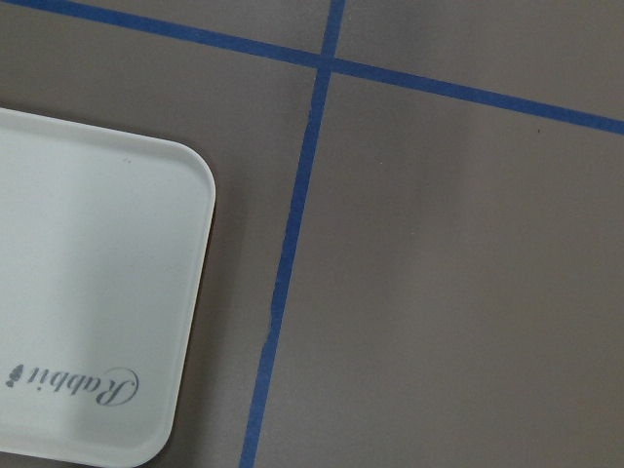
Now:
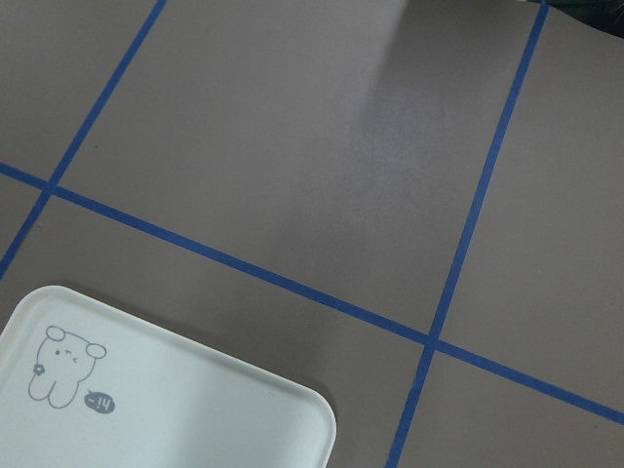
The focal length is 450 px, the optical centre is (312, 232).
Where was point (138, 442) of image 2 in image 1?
out of view
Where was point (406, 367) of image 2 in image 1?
[297, 99]
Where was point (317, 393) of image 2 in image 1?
[184, 146]
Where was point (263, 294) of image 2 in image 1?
[91, 37]
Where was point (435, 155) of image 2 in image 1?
out of view
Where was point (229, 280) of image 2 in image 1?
[39, 25]
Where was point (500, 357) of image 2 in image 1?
[415, 67]
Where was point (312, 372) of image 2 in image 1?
[177, 126]
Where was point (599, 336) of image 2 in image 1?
[537, 22]
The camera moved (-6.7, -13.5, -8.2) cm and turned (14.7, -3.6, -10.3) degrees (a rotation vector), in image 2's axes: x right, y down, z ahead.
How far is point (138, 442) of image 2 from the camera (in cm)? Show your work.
In image 1: out of view, so can't triangulate
Estimated depth ≈ 39.3 cm
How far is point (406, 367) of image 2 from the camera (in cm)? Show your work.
In image 1: (297, 99)
Lens distortion: small
Corrected for the turn = (297, 99) rotated by (-14.7, 3.6, 10.3) degrees = (338, 219)
Shift in y = 219 - 367 = -148 px
Pixels from centre = 219 - 232 = -13 px
Depth = (focal length × move down - pixels from centre × move ahead) / shift = (450 × (-13.5) - (-13) × (-8.2)) / (-148) = (-6075 - 106.6) / (-148) = -6181.6 / (-148) = 41.8 cm
